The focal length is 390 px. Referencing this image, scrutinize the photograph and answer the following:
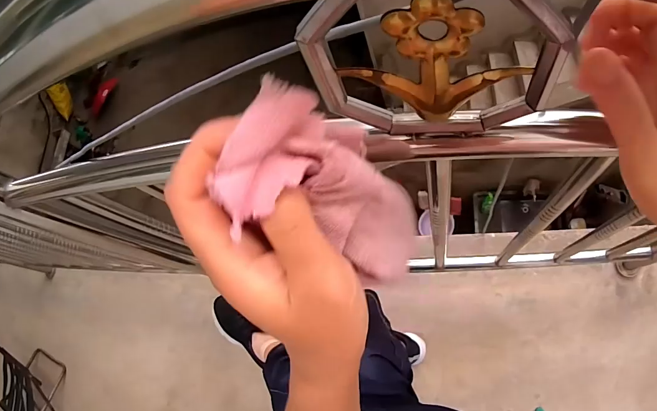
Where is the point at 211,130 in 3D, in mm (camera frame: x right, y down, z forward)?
(-43, -27, 134)

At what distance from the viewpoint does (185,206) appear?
0.455 feet

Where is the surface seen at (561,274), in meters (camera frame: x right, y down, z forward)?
(0.579, 0.173, 0.826)

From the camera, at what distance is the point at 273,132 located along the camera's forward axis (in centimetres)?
12.9

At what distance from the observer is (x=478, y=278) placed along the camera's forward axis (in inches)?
34.65

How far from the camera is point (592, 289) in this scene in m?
0.79

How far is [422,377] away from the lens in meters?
0.84

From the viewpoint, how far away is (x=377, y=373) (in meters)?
0.45

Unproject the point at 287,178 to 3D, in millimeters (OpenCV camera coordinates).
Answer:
(-15, -10, 136)

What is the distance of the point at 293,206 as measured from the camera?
5.68 inches

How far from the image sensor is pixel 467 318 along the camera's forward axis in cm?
87.9

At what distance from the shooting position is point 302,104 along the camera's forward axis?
13.1cm
